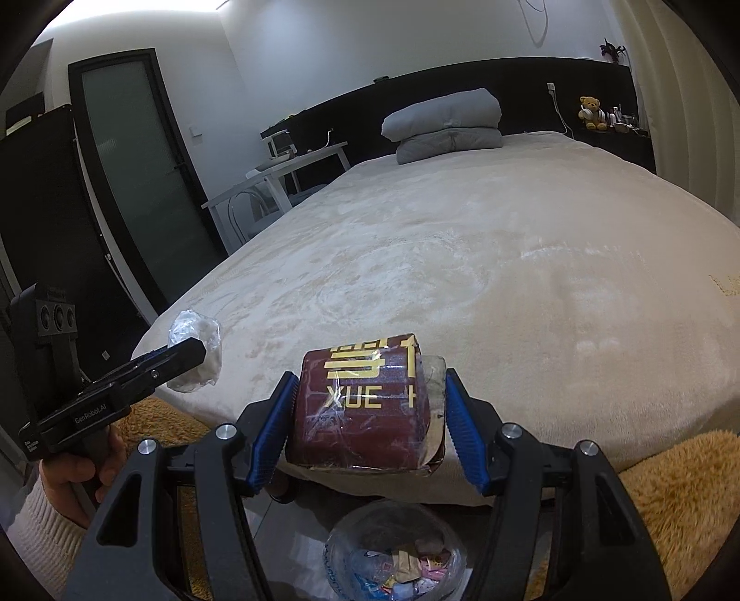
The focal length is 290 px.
closest to lens, the dark red box at (366, 407) or point (314, 165) = the dark red box at (366, 407)
point (579, 182) camera depth = 0.50 meters
the grey folded duvet at (447, 123) distance from lens = 1.25 meters
